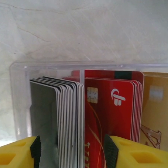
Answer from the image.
the red cards at 109,111 offset from gripper (L/R) (mm) = 23 right
the tan card at 164,111 offset from the fingertips along pointing direction (mm) = 7
finger-to-grey cards at 65,122 gap (mm) = 17
wrist-cam vertical offset from the gripper's centerline to the red cards at 109,111 (mm) = 19 up
left or right from the jaws to the tan card at 164,111 = right
fingertip plane to the red cards at 109,111 (mm) = 10
